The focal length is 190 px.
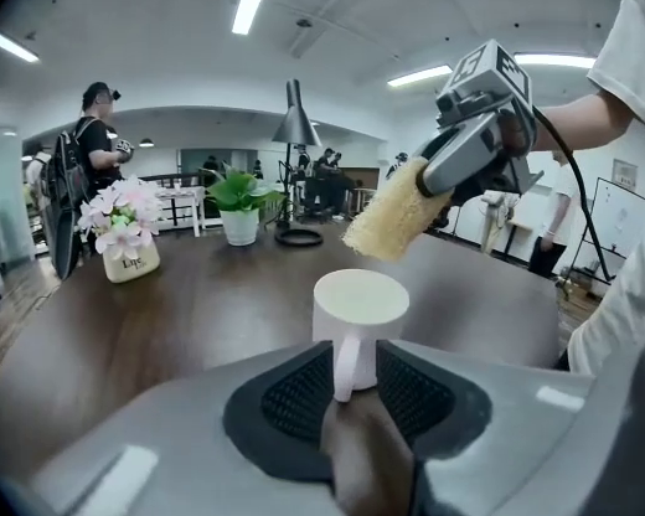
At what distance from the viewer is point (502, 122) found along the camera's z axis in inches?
3.91

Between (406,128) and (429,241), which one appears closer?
(429,241)

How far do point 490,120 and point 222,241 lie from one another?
60.9 centimetres

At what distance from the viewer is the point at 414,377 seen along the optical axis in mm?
74

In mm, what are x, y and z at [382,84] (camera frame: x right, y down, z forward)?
(1187, -3823, 3049)

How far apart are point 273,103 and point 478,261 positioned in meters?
3.98

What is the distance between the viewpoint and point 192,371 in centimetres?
16.8

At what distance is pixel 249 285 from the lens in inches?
12.79

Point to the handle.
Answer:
(345, 356)

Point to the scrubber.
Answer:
(391, 221)

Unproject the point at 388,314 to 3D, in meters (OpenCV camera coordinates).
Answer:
(0.049, 0.043, 0.133)

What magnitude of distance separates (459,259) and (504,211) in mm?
2809

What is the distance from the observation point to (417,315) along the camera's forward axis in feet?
0.84

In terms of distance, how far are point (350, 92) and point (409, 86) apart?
1.31 m

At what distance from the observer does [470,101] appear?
4.41 inches

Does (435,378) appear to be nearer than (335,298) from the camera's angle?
Yes

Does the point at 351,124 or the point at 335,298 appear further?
the point at 351,124

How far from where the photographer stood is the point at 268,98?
2774 mm

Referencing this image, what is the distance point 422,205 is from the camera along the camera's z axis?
130mm
